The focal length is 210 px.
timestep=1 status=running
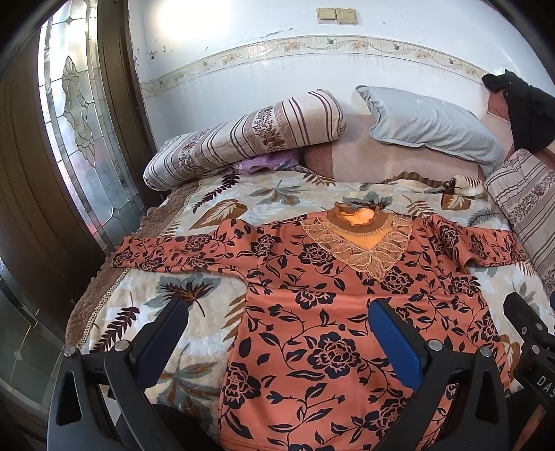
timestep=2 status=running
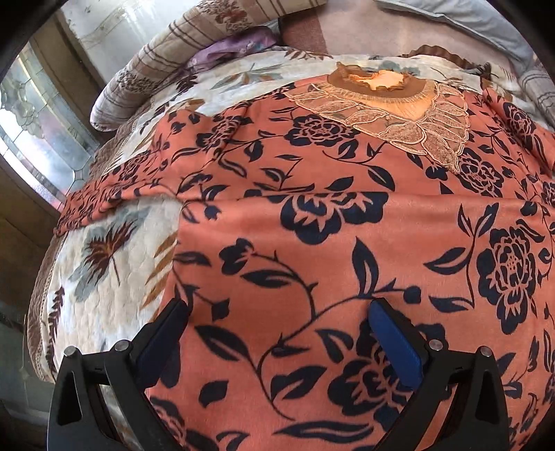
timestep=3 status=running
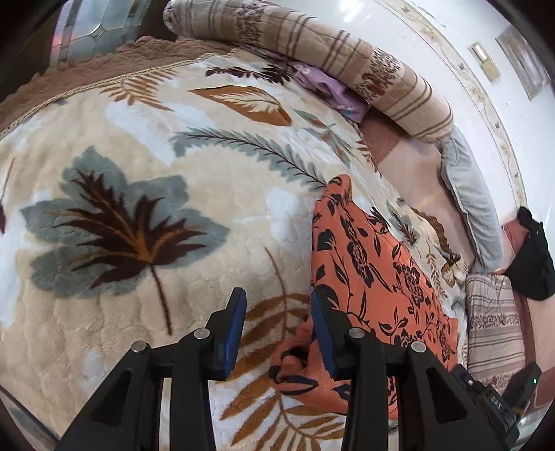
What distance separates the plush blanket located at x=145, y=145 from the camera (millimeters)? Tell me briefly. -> Approximately 155 mm.
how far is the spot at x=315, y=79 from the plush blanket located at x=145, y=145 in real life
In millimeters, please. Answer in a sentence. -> I get 376 mm.
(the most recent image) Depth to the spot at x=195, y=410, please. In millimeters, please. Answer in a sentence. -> It's 42 mm away.
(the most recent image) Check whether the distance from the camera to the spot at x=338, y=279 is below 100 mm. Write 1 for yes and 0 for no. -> 0
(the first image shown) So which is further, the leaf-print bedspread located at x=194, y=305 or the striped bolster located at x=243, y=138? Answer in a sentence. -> I'd go with the striped bolster.
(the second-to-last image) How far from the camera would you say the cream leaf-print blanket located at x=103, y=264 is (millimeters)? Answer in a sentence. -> The cream leaf-print blanket located at x=103, y=264 sits about 179 mm away.
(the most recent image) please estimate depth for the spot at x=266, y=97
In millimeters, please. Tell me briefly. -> Approximately 302 mm.
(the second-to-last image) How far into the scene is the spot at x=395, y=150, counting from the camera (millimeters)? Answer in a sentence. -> It's 162 mm away.
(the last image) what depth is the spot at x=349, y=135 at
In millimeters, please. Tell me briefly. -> Somewhere near 450 mm.
